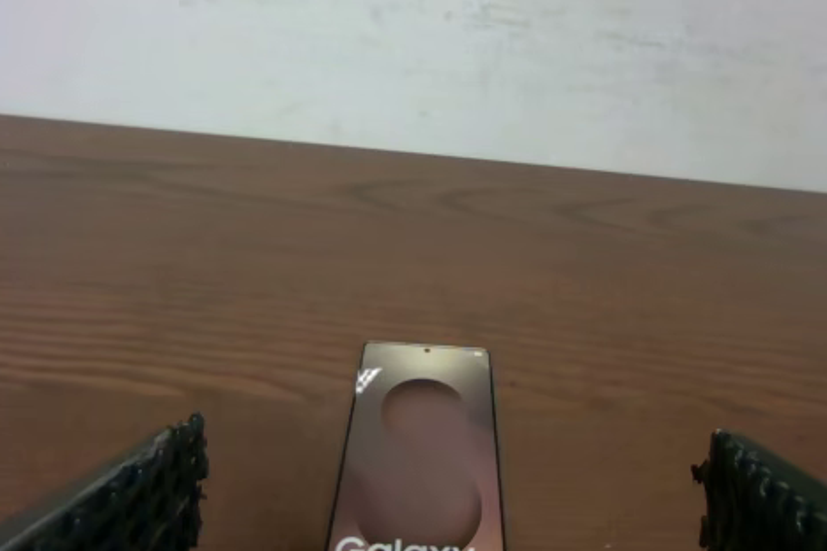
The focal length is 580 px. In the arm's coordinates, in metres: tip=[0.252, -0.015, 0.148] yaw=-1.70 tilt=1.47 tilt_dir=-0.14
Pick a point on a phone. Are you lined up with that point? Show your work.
Phone: pixel (417, 521)
Spot straight below the gripper: below the picture
Offset right in the picture ≈ 0.001 m
Offset up in the picture ≈ 0.089 m
Picture right, in the arm's axes = (cos(yaw), sin(yaw)) = (cos(-1.70), sin(-1.70)) = (-0.129, -0.992)
Picture up, in the arm's axes = (-sin(yaw), cos(yaw)) = (0.992, -0.129)
Move = offset right · picture right + offset up · picture up = 0.001 · (-0.129, -0.992) + 0.089 · (0.992, -0.129) = (0.088, -0.012) m
Goal = tip + move = (0.252, -0.015) + (0.088, -0.012) = (0.340, -0.027) m
Length of the move = √(0.088² + (-0.012)²) = 0.089 m
Lined up (within 0.02 m)? 0.089 ≥ 0.02, so no
